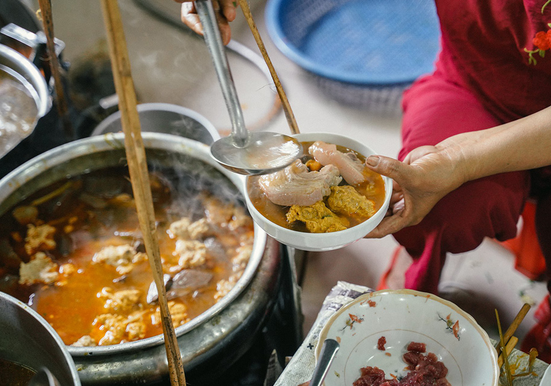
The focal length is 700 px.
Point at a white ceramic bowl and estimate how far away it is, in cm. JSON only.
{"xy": [332, 236], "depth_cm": 77.2}
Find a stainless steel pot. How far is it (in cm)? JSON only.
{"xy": [165, 122], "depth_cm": 129.5}
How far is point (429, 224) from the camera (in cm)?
95.8
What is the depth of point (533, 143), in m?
0.904
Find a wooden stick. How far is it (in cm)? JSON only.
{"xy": [514, 325], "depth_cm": 81.0}
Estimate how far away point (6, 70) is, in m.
1.233
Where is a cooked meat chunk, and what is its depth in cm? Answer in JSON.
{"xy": [299, 184], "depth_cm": 80.9}
